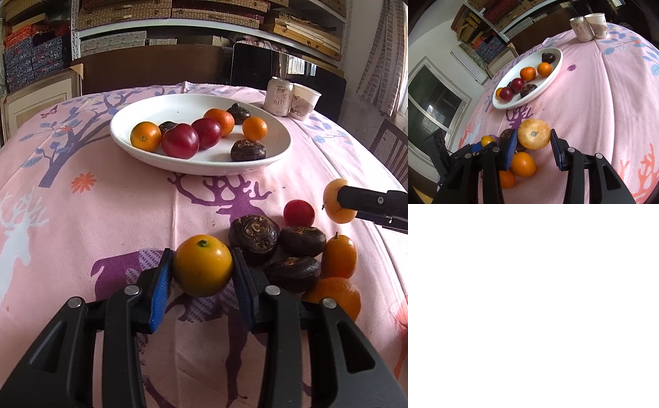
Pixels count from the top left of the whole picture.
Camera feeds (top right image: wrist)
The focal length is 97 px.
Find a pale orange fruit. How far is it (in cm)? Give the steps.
Location: (533, 138)
Opposite edges: (532, 150), (535, 118)
Apparent size = √((535 − 532)² + (150 − 118)²) = 32 px
Real size ≈ 3.9 cm
Depth = focal length × real size ÷ apparent size = 97 × 3.9 ÷ 32 = 11.8 cm
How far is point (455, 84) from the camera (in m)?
1.02
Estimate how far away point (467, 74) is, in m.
1.16
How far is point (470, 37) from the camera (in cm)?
99.1
